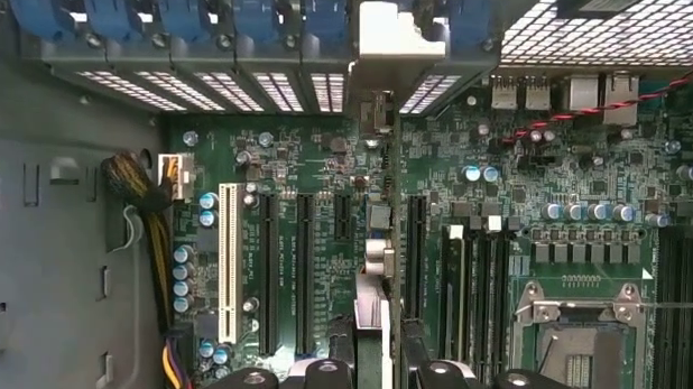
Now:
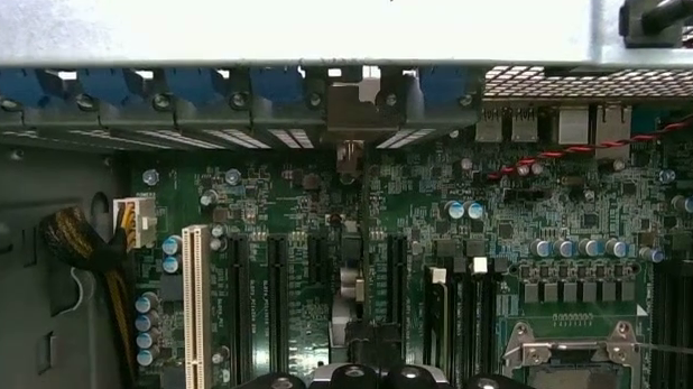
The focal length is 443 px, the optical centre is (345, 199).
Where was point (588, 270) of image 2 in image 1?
[596, 234]
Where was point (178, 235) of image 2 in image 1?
[215, 192]
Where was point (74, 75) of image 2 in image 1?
[151, 17]
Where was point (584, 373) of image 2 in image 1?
[592, 332]
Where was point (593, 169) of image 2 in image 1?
[602, 139]
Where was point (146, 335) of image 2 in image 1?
[182, 284]
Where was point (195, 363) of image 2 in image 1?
[228, 310]
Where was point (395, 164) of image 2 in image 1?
[416, 130]
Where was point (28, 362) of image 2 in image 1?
[88, 287]
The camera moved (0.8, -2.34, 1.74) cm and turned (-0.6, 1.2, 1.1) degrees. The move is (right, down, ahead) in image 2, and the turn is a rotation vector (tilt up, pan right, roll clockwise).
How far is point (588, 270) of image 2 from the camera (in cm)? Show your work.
In image 1: (596, 234)
Lens distortion: small
Corrected for the turn = (596, 234) rotated by (0.6, -1.2, -1.1) degrees = (584, 224)
Disparity in y = 224 − 270 = -46 px
Pixels from centre = 224 − 199 = 25 px
Depth = (focal length × move down − pixels from centre × move ahead) / disparity = (443 × (-2.34) − 25 × 1.74) / (-46) = (-1036.62 − 43.5) / (-46) = -1080.12 / (-46) = 23.5 cm
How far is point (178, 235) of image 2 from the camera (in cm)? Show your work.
In image 1: (215, 192)
Lens distortion: small
Corrected for the turn = (215, 192) rotated by (0.6, -1.2, -1.1) degrees = (205, 190)
Disparity in y = 190 − 235 = -45 px
Pixels from centre = 190 − 199 = -9 px
Depth = (focal length × move down − pixels from centre × move ahead) / disparity = (443 × (-2.34) − (-9) × 1.74) / (-45) = (-1036.62 − (-15.66)) / (-45) = -1020.96 / (-45) = 22.7 cm
